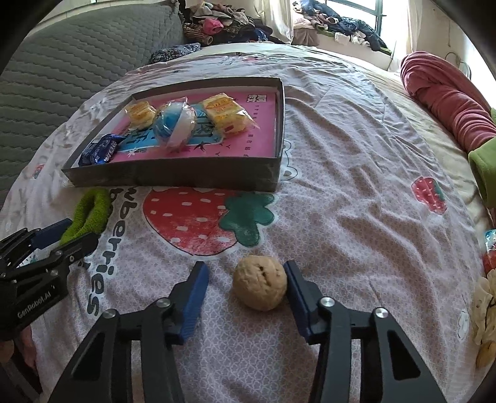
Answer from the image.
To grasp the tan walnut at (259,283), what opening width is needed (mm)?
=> 29 mm
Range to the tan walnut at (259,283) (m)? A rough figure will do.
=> 0.09 m
